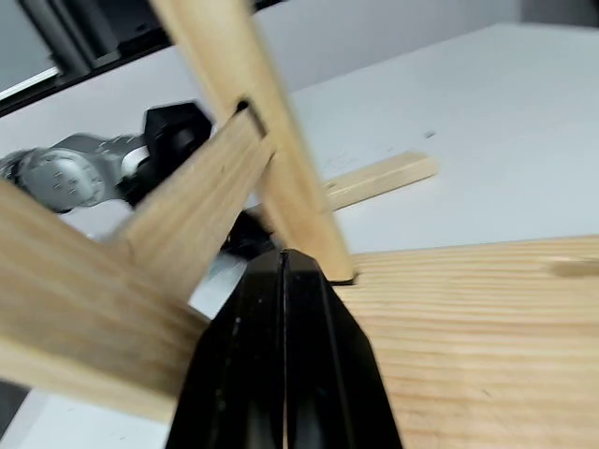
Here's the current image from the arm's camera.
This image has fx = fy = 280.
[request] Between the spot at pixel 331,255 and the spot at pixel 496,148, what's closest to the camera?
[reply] That would be the spot at pixel 331,255.
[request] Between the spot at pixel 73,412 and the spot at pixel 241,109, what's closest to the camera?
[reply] That would be the spot at pixel 241,109.
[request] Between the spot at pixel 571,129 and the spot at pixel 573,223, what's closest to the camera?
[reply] That would be the spot at pixel 573,223.
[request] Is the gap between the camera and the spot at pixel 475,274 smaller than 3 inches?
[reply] no
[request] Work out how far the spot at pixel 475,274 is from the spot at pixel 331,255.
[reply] Straight line: 3.3 inches.
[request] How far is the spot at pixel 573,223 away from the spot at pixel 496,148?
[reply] It's about 4.8 inches.
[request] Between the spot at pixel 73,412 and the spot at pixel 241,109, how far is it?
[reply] About 9.2 inches apart.
